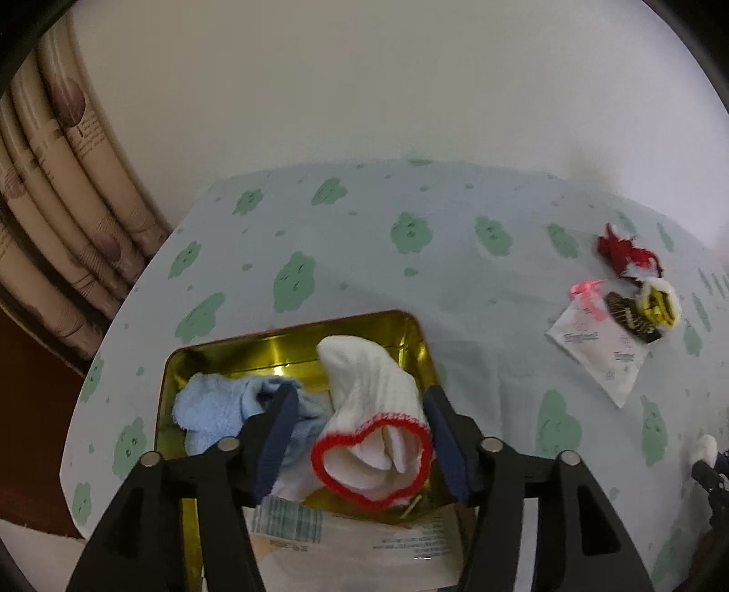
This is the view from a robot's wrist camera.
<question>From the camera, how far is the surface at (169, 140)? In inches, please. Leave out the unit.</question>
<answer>14.6</answer>
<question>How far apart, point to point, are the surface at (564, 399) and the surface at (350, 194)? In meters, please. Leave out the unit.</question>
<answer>0.328</answer>
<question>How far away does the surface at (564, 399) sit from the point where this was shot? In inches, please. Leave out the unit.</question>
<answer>6.6</answer>
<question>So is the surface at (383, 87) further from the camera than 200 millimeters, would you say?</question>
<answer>yes</answer>
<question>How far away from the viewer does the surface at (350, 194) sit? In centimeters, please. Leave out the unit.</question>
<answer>34.1</answer>
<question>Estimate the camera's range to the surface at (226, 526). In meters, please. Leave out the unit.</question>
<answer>0.044</answer>
